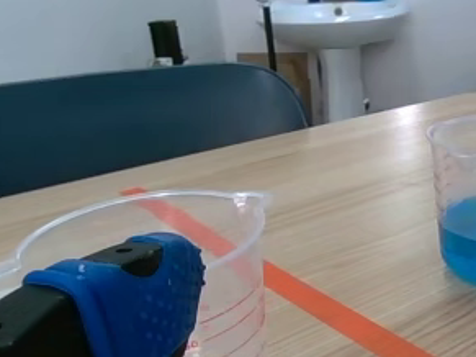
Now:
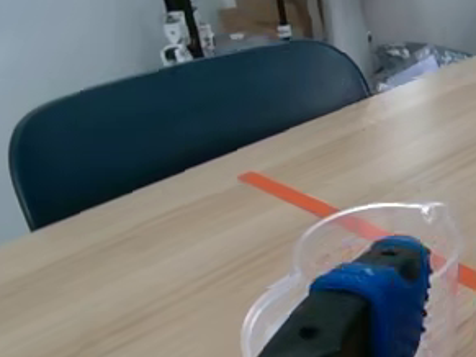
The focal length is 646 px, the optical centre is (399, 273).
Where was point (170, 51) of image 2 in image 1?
hidden
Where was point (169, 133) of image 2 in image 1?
[65, 143]
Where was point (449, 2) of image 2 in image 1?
[448, 75]
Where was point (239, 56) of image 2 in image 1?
[164, 71]
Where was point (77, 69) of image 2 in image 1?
hidden
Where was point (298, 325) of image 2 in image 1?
on the gripper
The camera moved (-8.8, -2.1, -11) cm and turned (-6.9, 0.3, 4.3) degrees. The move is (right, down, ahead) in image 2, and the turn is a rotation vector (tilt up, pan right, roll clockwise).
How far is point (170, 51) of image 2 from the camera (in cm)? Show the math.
In image 1: hidden, so can't triangulate
Depth ~ 191.7 cm
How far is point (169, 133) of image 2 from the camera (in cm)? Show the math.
In image 1: (65, 143)
Lens distortion: small
Corrected for the turn = (65, 143) rotated by (6.9, -0.3, -4.3) degrees = (39, 86)
Shift in x = 39 - 169 = -130 px
Pixels from centre = 39 - 399 = -360 px
Depth = (focal length * move right - pixels from centre * move ahead) / shift = (646 * (-8.8) - (-360) * (-11)) / (-130) = (-5684.8 - 3960) / (-130) = -9644.8 / (-130) = 74.2 cm
